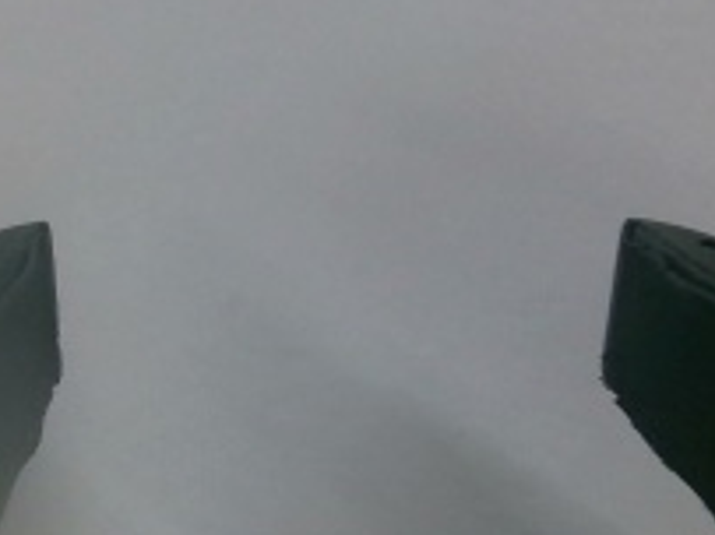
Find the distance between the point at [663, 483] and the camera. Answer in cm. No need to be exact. Approx. 14 cm
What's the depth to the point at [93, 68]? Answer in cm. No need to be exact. Approx. 19 cm
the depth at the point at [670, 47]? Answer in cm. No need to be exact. Approx. 20 cm
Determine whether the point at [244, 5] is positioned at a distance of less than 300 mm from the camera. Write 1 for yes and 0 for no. 1
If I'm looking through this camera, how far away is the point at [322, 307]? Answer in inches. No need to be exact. Approx. 6 in
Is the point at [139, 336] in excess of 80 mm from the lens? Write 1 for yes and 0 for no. 1
